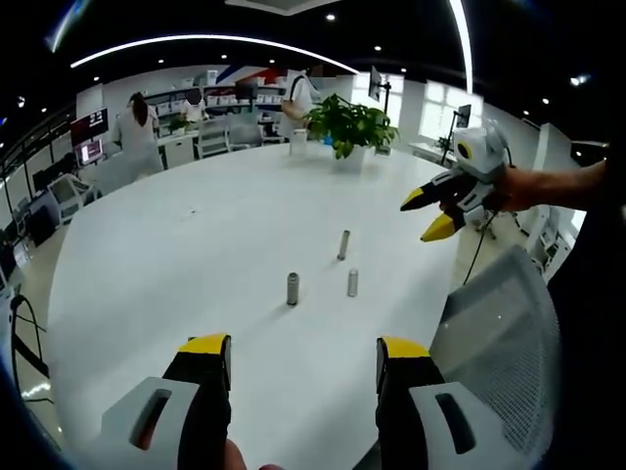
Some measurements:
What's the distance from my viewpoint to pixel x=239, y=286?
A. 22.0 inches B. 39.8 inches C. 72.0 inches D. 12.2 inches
D.
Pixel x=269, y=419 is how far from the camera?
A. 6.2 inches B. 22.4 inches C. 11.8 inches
A.
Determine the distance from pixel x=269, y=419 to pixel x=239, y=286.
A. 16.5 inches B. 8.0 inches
B.
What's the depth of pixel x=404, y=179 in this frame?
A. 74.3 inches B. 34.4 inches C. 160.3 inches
B.
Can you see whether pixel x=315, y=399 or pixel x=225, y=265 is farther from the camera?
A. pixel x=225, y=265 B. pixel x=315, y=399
A.
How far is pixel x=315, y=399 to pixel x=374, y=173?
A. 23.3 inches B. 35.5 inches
B.
